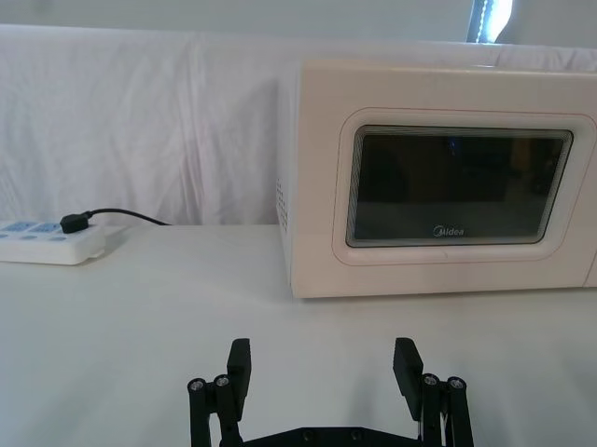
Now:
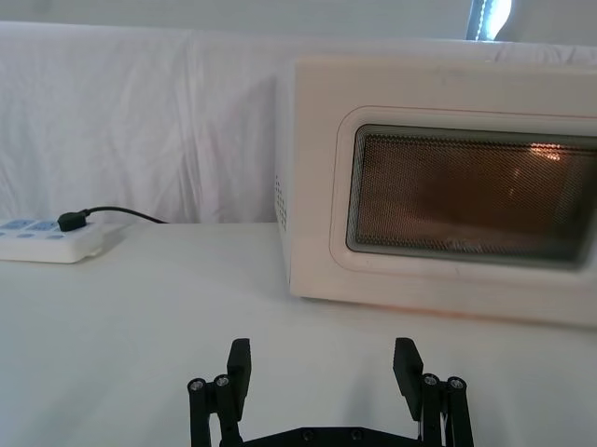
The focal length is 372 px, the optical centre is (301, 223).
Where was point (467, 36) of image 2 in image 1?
[468, 39]
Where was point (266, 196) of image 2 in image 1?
[267, 197]
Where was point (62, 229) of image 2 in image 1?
[64, 231]
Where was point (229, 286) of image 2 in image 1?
[230, 287]
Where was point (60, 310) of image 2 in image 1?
[62, 311]
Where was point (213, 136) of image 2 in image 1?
[214, 138]
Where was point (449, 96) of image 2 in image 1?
[449, 97]
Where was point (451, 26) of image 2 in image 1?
[452, 28]
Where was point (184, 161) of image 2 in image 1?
[186, 163]
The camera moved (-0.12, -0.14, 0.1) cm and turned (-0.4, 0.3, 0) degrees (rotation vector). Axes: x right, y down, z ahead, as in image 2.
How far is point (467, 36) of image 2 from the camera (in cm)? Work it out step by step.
In image 1: (468, 39)
Lens distortion: small
Without the rotation = (468, 39) rotated by (0.4, -0.3, 0) degrees = (466, 36)
Parallax in x = 466 - 467 = -1 px, too small to triangulate
Depth by eye ≈ 85.4 cm
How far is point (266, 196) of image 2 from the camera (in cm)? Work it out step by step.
In image 1: (267, 197)
Lens distortion: small
Without the rotation = (267, 197) rotated by (0.4, -0.3, 0) degrees = (265, 194)
Parallax in y = 194 - 196 = -2 px, too small to triangulate
Depth by eye ≈ 68.0 cm
